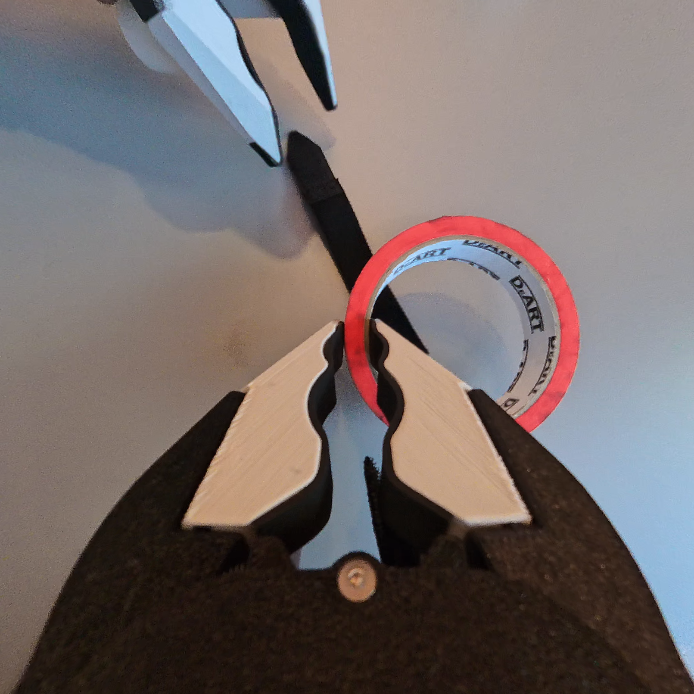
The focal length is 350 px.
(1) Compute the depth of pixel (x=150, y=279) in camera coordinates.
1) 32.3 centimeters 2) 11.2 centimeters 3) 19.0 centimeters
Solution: 3) 19.0 centimeters
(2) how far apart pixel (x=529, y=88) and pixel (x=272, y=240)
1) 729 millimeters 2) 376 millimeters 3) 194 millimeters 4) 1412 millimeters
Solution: 3) 194 millimeters
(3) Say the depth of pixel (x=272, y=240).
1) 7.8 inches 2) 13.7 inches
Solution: 1) 7.8 inches
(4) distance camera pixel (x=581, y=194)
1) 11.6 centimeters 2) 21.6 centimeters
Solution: 2) 21.6 centimeters
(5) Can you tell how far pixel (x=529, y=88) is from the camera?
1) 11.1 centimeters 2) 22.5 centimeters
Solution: 2) 22.5 centimeters
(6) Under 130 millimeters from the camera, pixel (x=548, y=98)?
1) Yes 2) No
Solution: 2) No
